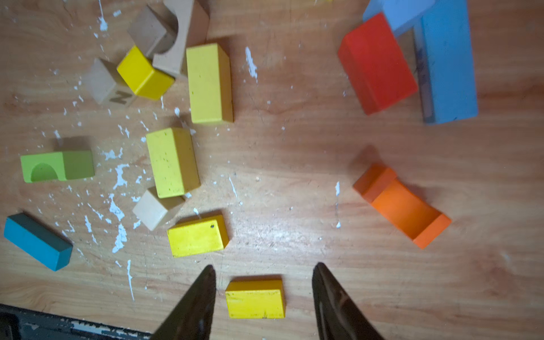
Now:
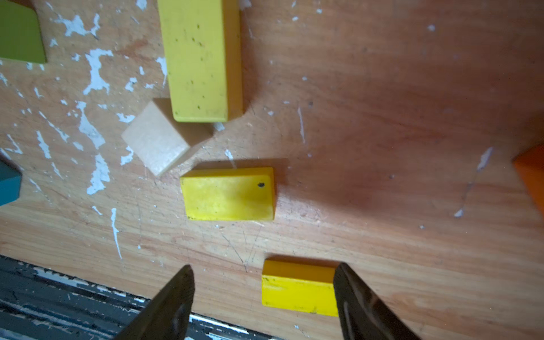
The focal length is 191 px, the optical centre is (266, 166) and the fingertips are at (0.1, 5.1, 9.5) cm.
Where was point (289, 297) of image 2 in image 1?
[245, 307]
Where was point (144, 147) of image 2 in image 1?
[144, 215]
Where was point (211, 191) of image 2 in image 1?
[185, 236]
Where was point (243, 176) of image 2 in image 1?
[202, 222]
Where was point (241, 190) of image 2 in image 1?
[202, 231]
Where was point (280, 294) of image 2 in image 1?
[239, 305]
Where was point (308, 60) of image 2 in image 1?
[229, 152]
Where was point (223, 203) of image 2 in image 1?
[193, 242]
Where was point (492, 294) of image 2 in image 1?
[386, 282]
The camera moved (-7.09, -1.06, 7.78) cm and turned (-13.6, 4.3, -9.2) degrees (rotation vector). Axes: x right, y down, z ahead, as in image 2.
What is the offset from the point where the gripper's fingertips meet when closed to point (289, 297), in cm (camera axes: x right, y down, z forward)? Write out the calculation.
Same point in image 1: (245, 307)
Lens distortion: small
Without the rotation = (245, 307) rotated by (13.6, -4.3, 9.2) degrees = (217, 243)
Parallax in x = 217 − 289 = -72 px
Pixels from centre = 217 − 266 = -49 px
Depth = (focal length × move right − pixels from centre × move ahead) ÷ parallax = (191 × (-7.09) − (-49) × 7.78) ÷ (-72) = (-1354.19 − (-381.22)) ÷ (-72) = -972.97 ÷ (-72) = 13.5 cm
Right of the camera ≈ 1.6 cm
Down from the camera ≈ 8.7 cm
Offset = (right, down, depth) − fingertips = (1.6, 8.7, 13.5) − (0.1, 5.1, 9.5) = (1.5, 3.6, 4.0) cm
Between the fingers? no
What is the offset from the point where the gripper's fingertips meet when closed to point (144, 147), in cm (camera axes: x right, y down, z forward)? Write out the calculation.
Same point in image 1: (144, 215)
Lens distortion: small, but non-square pixels can throw off triangulation
Depth ≈ 10.4 cm
Right of the camera = (x − centre x) × depth ÷ focal length = (144 − 266) × 10.4 ÷ 191 = -6.6 cm
Down from the camera = (y − centre y) × depth ÷ focal length = (147 − 166) × 10.4 ÷ 191 = -1.0 cm
Offset = (right, down, depth) − fingertips = (-6.6, -1.0, 10.4) − (0.1, 5.1, 9.5) = (-6.7, -6.1, 0.9) cm
Between the fingers? no
